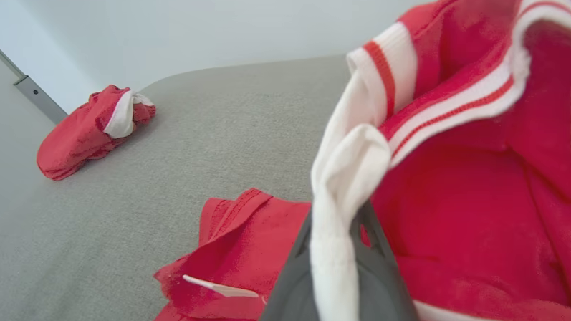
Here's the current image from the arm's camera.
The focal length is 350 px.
Taking depth into account, pixel (161, 86) and pixel (142, 51) are 36 centimeters apart.
The camera is separated from pixel (107, 116) by 46 centimeters.
Pixel (161, 86) sits 66 centimeters from the camera.
Of pixel (37, 251) and pixel (306, 40), the one with the larger depth is pixel (306, 40).
Pixel (279, 153) has a depth from the camera of 33 centimeters.
Between pixel (306, 40) and pixel (279, 153), the distance is 41 centimeters.
Pixel (146, 0) appears at a camera distance of 83 centimeters.
The z-distance from the camera to pixel (142, 51) is 96 centimeters.
